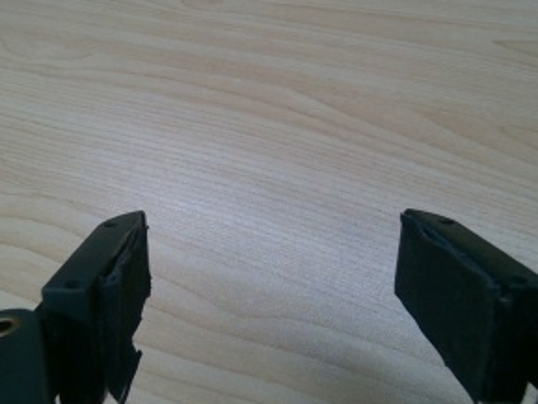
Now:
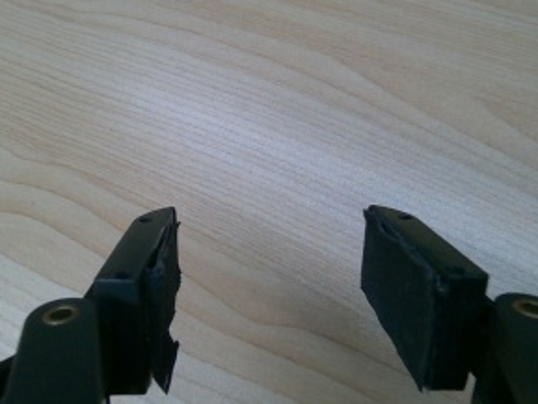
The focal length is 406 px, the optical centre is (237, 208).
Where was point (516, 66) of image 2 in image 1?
[444, 85]
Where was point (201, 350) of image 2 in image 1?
[191, 350]
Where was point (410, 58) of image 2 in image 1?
[357, 85]
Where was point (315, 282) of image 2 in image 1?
[296, 274]
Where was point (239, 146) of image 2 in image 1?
[214, 165]
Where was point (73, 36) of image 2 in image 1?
[56, 88]
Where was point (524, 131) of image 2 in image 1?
[459, 133]
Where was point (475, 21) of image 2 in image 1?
[405, 54]
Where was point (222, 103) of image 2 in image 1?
[196, 131]
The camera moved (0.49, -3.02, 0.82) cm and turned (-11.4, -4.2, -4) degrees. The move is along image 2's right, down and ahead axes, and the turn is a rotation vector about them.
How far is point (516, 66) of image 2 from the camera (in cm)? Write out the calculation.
Same point in image 1: (444, 85)
Lens distortion: small
With the camera's turn undone = (444, 85) rotated by (11.4, 4.2, 4) degrees = (515, 0)
Shift in y = 0 - 66 = -66 px
Pixels from centre = 0 - 208 = -208 px
Depth = (focal length × move down - pixels from centre × move ahead) / shift = (406 × (-3.02) - (-208) × 0.82) / (-66) = (-1226.12 - (-170.56)) / (-66) = -1055.56 / (-66) = 16.0 cm
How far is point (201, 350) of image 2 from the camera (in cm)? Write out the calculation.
Same point in image 1: (191, 350)
Lens distortion: small
With the camera's turn undone = (191, 350) rotated by (11.4, 4.2, 4) degrees = (216, 261)
Shift in y = 261 - 350 = -89 px
Pixels from centre = 261 - 208 = 53 px
Depth = (focal length × move down - pixels from centre × move ahead) / shift = (406 × (-3.02) - 53 × 0.82) / (-89) = (-1226.12 - 43.46) / (-89) = -1269.58 / (-89) = 14.3 cm
